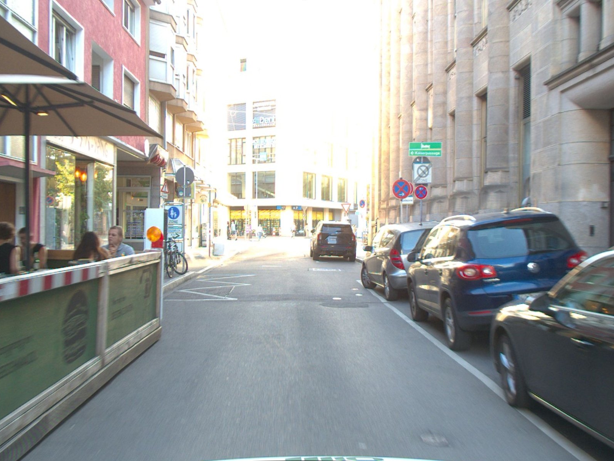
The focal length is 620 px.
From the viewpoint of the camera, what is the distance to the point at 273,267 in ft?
75.0

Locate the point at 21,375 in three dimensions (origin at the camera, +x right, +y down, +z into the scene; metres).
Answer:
(-1.99, 0.96, 4.31)

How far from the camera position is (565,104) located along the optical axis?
12351 millimetres

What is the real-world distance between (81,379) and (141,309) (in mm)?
2276

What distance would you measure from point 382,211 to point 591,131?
2531 cm

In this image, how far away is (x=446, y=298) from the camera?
334 inches

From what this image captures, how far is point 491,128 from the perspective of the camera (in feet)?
56.7

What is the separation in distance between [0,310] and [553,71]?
39.1 feet

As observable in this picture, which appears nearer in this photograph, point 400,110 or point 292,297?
point 292,297

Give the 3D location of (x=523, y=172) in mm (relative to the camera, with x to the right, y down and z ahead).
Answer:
(5879, -1509, 16896)

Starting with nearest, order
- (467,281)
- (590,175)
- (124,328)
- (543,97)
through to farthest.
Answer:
(124,328), (467,281), (590,175), (543,97)

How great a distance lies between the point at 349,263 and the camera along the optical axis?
25.6 m

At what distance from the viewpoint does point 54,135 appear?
29.0ft

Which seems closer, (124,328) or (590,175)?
(124,328)

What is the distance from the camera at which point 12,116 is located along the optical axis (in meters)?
8.18

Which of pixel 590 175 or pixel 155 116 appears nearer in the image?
pixel 590 175

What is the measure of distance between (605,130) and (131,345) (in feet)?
32.0

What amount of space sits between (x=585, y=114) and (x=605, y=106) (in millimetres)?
384

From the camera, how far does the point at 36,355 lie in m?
4.46

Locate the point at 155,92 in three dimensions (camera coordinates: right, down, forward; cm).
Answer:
(-629, -550, 2575)

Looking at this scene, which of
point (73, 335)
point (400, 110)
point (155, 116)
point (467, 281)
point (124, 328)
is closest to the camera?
point (73, 335)

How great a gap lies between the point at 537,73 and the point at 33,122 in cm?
1040

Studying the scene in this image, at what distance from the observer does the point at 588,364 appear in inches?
163
